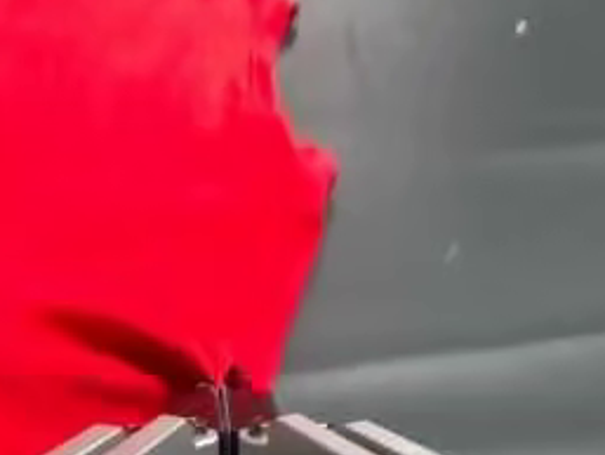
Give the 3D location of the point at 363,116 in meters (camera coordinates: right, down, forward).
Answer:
(0.031, -0.059, 0.426)

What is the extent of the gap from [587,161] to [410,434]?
0.638 ft

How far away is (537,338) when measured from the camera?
0.316 meters

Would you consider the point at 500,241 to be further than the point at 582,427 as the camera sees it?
Yes

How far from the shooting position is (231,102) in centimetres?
41.7

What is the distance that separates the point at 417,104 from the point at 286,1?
0.421 ft

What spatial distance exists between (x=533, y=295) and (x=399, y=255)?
0.055m

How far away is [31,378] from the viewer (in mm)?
269

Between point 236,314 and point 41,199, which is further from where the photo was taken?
point 41,199

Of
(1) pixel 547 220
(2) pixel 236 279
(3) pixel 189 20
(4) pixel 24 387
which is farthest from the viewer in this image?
(3) pixel 189 20

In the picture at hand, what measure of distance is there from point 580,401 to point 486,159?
0.144m

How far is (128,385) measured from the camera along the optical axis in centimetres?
27.1

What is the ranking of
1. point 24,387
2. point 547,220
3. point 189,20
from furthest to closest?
point 189,20 > point 547,220 > point 24,387

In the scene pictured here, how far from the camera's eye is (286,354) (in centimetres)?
29.9

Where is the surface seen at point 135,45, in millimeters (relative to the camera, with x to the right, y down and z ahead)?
(-102, -110, 461)

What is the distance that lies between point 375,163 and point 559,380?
0.463ft

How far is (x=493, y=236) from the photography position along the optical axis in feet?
1.175

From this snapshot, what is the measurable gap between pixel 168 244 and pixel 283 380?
0.266 ft

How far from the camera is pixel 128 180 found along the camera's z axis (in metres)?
0.363

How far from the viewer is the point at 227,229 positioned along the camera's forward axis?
1.112ft

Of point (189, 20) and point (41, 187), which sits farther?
point (189, 20)

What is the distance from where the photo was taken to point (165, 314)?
292 mm

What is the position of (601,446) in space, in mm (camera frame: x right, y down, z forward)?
(99, 74, 281)
